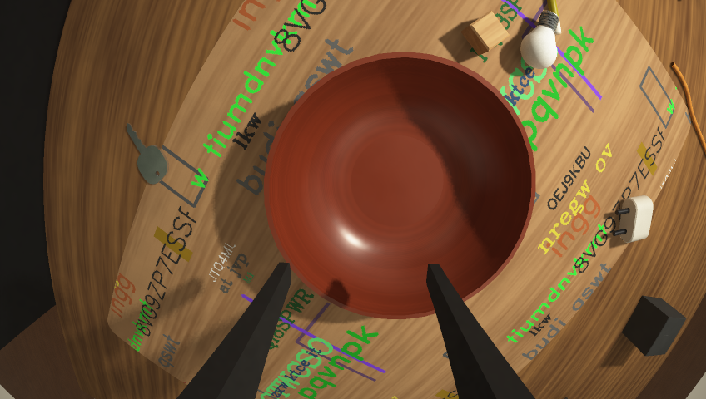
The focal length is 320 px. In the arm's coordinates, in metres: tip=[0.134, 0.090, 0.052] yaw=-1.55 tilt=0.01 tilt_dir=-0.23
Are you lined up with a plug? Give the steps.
Plug: pixel (634, 219)
Where the gripper would land: (358, 221)
Error right in the image ≈ 0.233 m
Error up in the image ≈ 0.003 m
Image right, in the arm's axes = (cos(yaw), sin(yaw)) = (cos(-1.55), sin(-1.55)) = (0.021, -1.000)
Image up, in the arm's axes = (-sin(yaw), cos(yaw)) = (1.000, 0.021)
Move = error right * image right + error up * image up = 0.233 * (0.021, -1.000) + 0.003 * (1.000, 0.021) = (0.008, -0.233) m
Target = tip + move = (0.134, 0.090) + (0.008, -0.233) = (0.142, -0.143) m
Distance to move = sqrt(0.008^2 + (-0.233)^2) = 0.233 m
Lined up (within 0.02 m)? 0.233 >= 0.02, so no
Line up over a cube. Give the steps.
Cube: pixel (653, 326)
Where the gripper would land: (358, 221)
Error right in the image ≈ 0.307 m
Error up in the image ≈ -0.110 m
Image right, in the arm's axes = (cos(yaw), sin(yaw)) = (cos(-1.55), sin(-1.55)) = (0.021, -1.000)
Image up, in the arm's axes = (-sin(yaw), cos(yaw)) = (1.000, 0.021)
Move = error right * image right + error up * image up = 0.307 * (0.021, -1.000) + (-0.110) * (1.000, 0.021) = (-0.104, -0.309) m
Target = tip + move = (0.134, 0.090) + (-0.104, -0.309) = (0.030, -0.219) m
Distance to move = sqrt((-0.104)^2 + (-0.309)^2) = 0.326 m
Lined up to begin with (within 0.02 m)? 0.326 >= 0.02, so no
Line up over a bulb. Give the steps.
Bulb: pixel (541, 42)
Where the gripper would land: (358, 221)
Error right in the image ≈ 0.117 m
Error up in the image ≈ 0.125 m
Image right, in the arm's axes = (cos(yaw), sin(yaw)) = (cos(-1.55), sin(-1.55)) = (0.021, -1.000)
Image up, in the arm's axes = (-sin(yaw), cos(yaw)) = (1.000, 0.021)
Move = error right * image right + error up * image up = 0.117 * (0.021, -1.000) + 0.125 * (1.000, 0.021) = (0.127, -0.114) m
Target = tip + move = (0.134, 0.090) + (0.127, -0.114) = (0.261, -0.024) m
Distance to move = sqrt(0.127^2 + (-0.114)^2) = 0.171 m
Lined up to begin with (within 0.02 m)? 0.171 >= 0.02, so no
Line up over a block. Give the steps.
Block: pixel (484, 33)
Where the gripper would land: (358, 221)
Error right in the image ≈ 0.078 m
Error up in the image ≈ 0.125 m
Image right, in the arm's axes = (cos(yaw), sin(yaw)) = (cos(-1.55), sin(-1.55)) = (0.021, -1.000)
Image up, in the arm's axes = (-sin(yaw), cos(yaw)) = (1.000, 0.021)
Move = error right * image right + error up * image up = 0.078 * (0.021, -1.000) + 0.125 * (1.000, 0.021) = (0.127, -0.075) m
Target = tip + move = (0.134, 0.090) + (0.127, -0.075) = (0.261, 0.015) m
Distance to move = sqrt(0.127^2 + (-0.075)^2) = 0.147 m
Lined up to begin with (within 0.02 m)? 0.147 >= 0.02, so no
